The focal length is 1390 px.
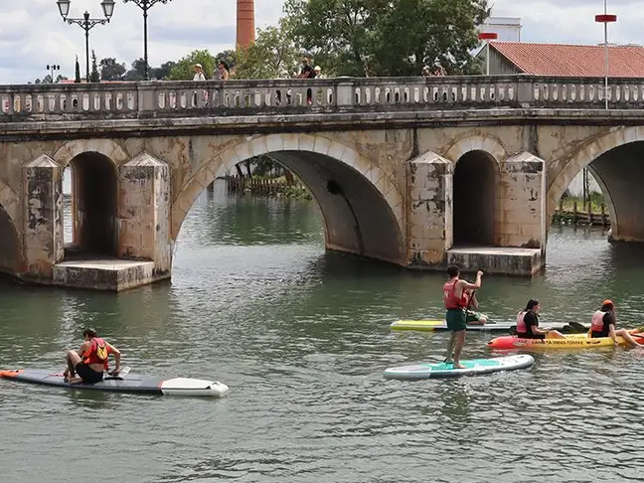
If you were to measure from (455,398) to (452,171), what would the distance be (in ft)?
49.2

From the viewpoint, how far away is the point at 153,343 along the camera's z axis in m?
27.1

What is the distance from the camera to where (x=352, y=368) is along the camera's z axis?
2475 cm

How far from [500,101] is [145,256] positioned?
33.9 ft

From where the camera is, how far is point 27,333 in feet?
92.2

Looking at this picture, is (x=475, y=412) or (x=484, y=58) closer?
(x=475, y=412)

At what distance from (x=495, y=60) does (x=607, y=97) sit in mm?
27426

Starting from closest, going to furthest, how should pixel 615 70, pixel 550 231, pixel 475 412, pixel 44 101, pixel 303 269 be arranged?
pixel 475 412
pixel 44 101
pixel 303 269
pixel 550 231
pixel 615 70

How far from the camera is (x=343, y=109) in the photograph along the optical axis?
3546 centimetres

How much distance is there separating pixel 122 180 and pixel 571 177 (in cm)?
1240

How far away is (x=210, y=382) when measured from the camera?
2287cm

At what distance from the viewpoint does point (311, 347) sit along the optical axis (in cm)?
2677

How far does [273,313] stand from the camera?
101 feet

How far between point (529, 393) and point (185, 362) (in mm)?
6368

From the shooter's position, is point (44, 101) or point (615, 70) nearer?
point (44, 101)

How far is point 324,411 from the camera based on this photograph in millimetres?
21531

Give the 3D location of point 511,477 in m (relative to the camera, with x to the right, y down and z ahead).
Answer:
(2.48, 3.10, 18.16)

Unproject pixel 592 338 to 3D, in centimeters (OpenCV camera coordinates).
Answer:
(521, 187, 2656)

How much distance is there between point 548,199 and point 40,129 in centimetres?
1364

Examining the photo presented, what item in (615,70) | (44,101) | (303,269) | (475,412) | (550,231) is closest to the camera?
(475,412)

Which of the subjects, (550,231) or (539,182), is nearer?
(539,182)

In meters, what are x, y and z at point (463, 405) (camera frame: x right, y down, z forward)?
(2.26, 2.62, 22.11)

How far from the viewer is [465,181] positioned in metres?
39.2
